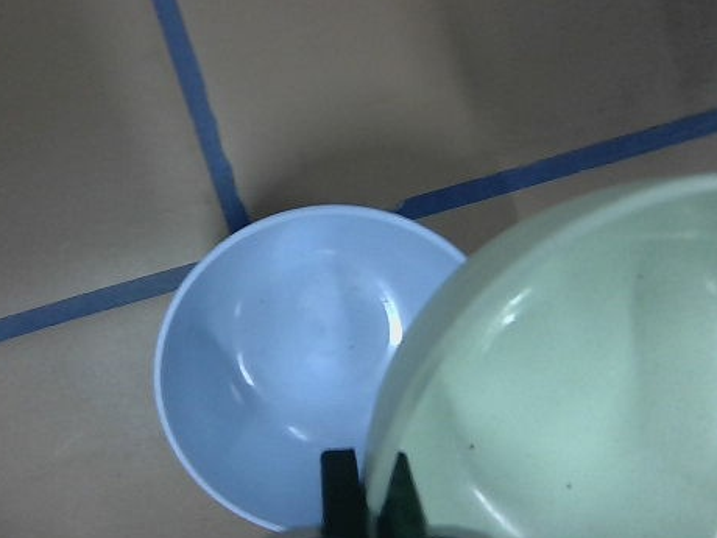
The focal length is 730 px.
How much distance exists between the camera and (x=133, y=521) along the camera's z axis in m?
0.35

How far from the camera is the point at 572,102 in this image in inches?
12.00

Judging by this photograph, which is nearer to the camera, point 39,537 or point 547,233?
point 547,233

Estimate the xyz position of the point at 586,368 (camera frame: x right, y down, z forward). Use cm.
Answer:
(5.9, 2.6, 19.4)

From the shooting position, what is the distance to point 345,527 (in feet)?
0.42

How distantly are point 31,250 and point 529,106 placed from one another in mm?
220

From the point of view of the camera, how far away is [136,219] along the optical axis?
0.30 metres

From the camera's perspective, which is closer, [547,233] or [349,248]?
[547,233]

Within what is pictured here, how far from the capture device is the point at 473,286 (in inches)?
6.03

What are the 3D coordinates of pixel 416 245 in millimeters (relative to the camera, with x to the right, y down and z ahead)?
(22, -9, 273)

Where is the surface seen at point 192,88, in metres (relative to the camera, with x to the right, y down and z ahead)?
(-0.068, -0.074, 0.291)

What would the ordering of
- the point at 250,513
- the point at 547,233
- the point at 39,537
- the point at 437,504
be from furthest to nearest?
the point at 39,537 > the point at 250,513 > the point at 437,504 > the point at 547,233

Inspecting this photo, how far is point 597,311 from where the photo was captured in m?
0.19

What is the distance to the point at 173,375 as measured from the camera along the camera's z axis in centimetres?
26.6

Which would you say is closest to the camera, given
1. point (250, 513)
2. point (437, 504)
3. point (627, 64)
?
point (437, 504)

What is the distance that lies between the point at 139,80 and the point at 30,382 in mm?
147

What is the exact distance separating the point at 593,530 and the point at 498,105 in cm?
17.0

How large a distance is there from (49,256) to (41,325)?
0.106ft

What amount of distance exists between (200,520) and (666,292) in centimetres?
25.3

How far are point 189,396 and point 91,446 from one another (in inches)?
3.64

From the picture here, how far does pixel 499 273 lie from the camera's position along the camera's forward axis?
0.491 feet

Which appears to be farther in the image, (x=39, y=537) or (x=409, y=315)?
(x=39, y=537)

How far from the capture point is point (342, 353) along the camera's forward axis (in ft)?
1.04
